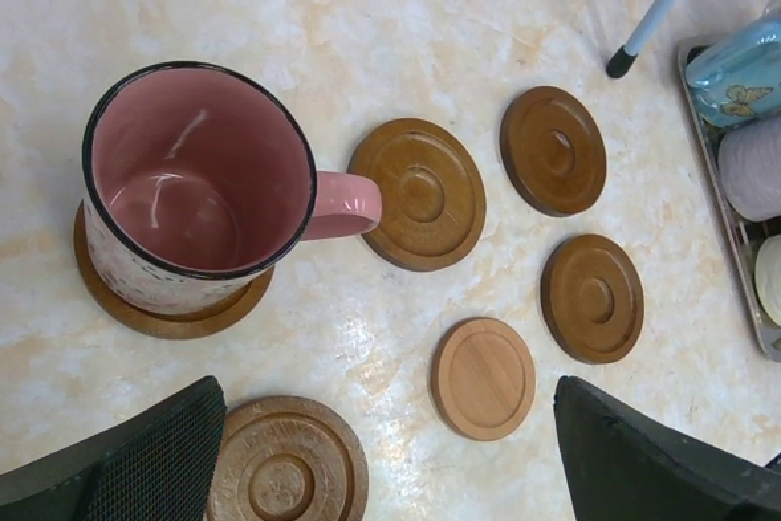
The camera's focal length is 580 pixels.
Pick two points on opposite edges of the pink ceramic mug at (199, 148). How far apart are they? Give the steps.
Actual span ≈ 8.6 cm
Edge pixels: (159, 64), (258, 273)
Span in pixels = sqrt((258 - 159)^2 + (273 - 64)^2) = 231 px
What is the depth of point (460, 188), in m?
0.421
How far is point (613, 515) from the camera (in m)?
0.111
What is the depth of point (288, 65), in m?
0.378
